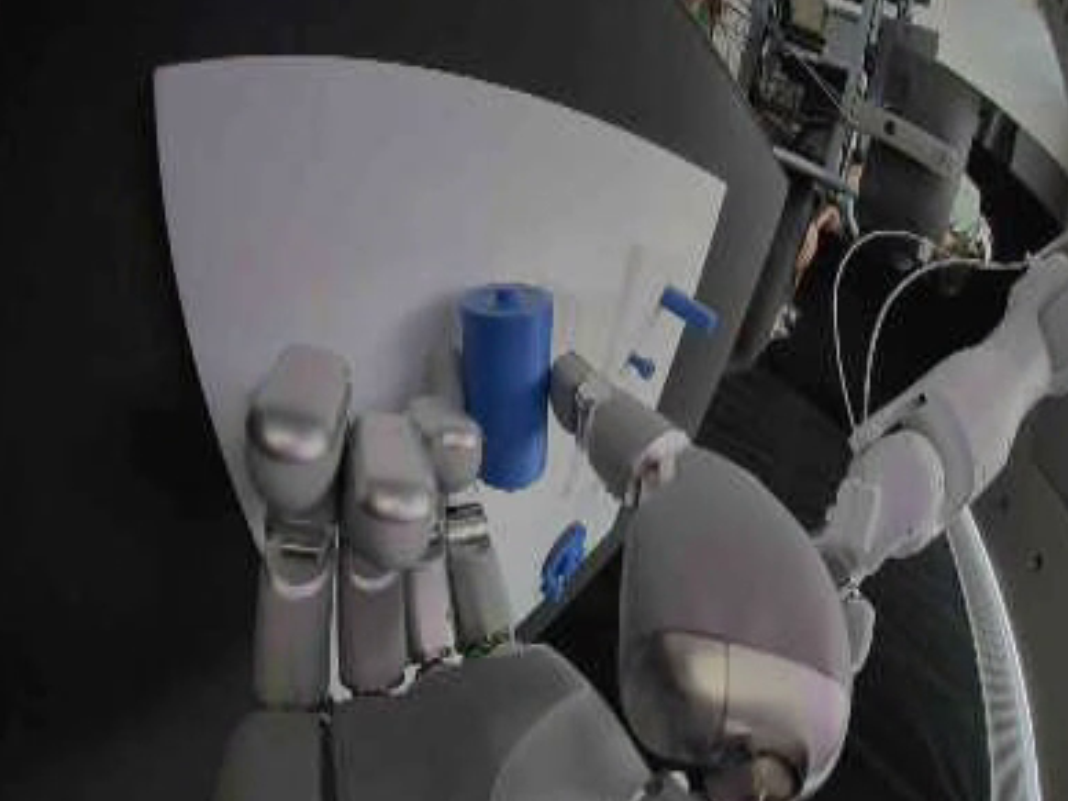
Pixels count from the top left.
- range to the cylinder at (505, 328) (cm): 12.3
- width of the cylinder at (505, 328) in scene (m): 0.031
